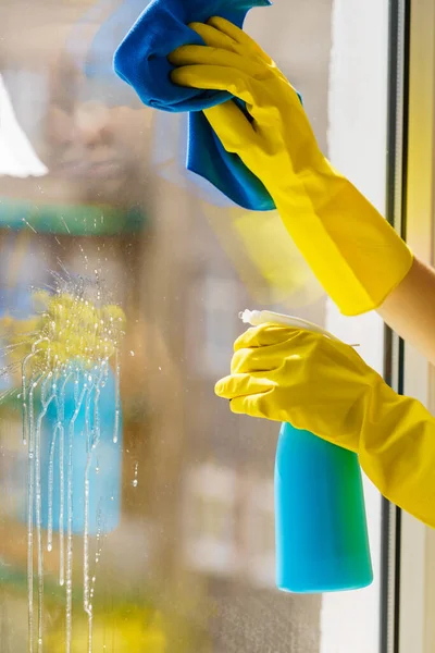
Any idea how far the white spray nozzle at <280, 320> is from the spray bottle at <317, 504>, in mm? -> About 165 mm
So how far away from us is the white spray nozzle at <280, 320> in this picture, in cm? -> About 95 cm
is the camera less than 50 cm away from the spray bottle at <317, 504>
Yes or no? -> No
